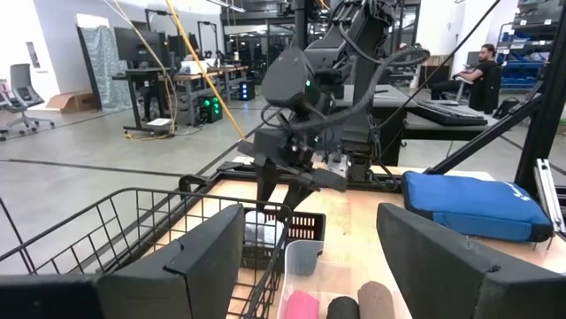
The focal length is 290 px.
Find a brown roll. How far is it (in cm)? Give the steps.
Pixel: (374, 293)
Endpoints: (359, 302), (392, 299)
Size in pixels = √((392 − 359)² + (302 − 299)²) = 33 px
Physical size ≈ 3.7 cm
Distance = focal length × physical size ÷ size in pixels = 290 × 3.7 ÷ 33 = 32.5 cm
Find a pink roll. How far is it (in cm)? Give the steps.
Pixel: (302, 304)
Endpoints: (286, 304), (318, 304)
Size in pixels = 318 − 286 = 32 px
Physical size ≈ 3.8 cm
Distance = focal length × physical size ÷ size in pixels = 290 × 3.8 ÷ 32 = 34.4 cm
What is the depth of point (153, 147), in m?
3.621
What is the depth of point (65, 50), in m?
4.783
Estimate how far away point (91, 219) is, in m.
2.058
